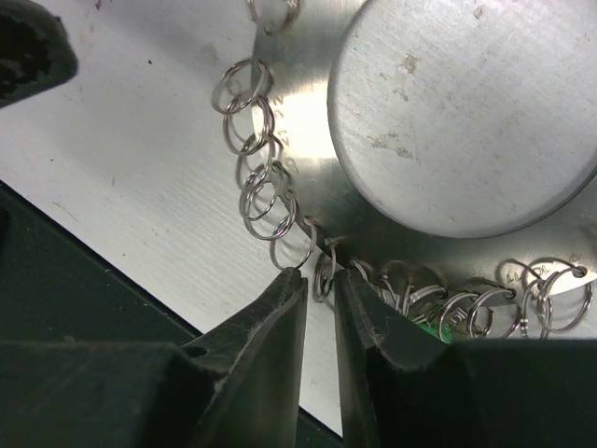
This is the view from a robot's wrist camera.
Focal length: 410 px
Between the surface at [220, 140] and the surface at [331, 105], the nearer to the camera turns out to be the surface at [331, 105].
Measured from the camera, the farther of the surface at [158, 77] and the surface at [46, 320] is the surface at [46, 320].
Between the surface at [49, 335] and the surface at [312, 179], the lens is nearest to the surface at [312, 179].
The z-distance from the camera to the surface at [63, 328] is 233 mm.
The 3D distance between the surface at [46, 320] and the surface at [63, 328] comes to 12 mm.
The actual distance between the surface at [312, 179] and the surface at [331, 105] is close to 28 mm.
